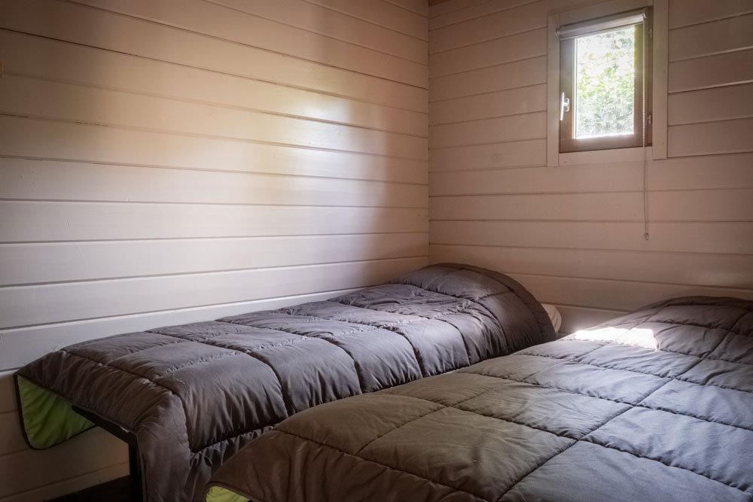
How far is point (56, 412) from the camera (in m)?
2.164
